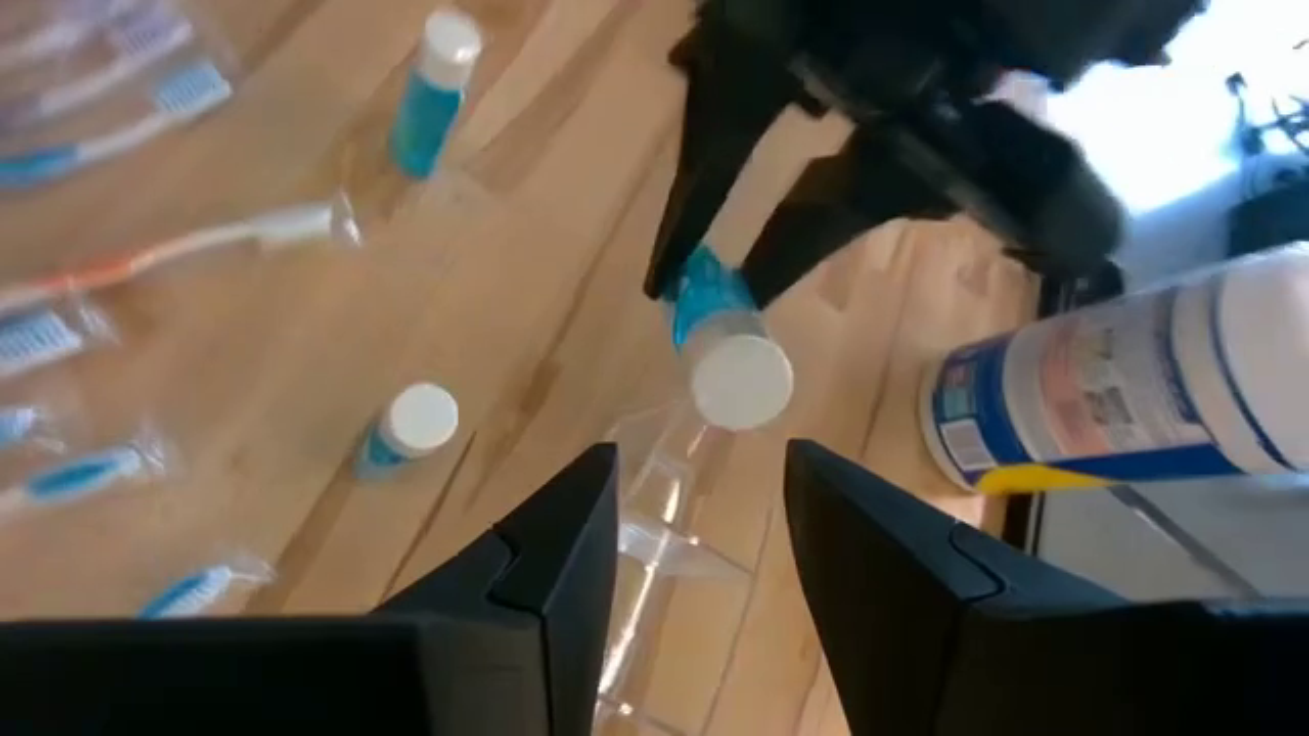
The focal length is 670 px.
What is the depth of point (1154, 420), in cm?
33.6
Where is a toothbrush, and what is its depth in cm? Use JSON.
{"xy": [193, 90], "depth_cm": 29.2}
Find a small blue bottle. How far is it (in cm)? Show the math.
Pixel: (453, 37)
Endpoints: (408, 85), (461, 102)
Span in pixels = √((461 - 408)² + (102 - 85)²) = 56 px
Actual span ≈ 2.3 cm
Depth = focal length × actual span / span in pixels = 670 × 2.3 / 56 = 27.5 cm
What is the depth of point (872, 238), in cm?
48.8
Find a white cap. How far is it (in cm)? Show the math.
Pixel: (743, 381)
Endpoints: (692, 382), (792, 382)
Span in pixels = 792 - 692 = 100 px
Actual span ≈ 2.2 cm
Depth = focal length × actual span / span in pixels = 670 × 2.2 / 100 = 14.7 cm
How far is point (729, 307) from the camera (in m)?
0.16
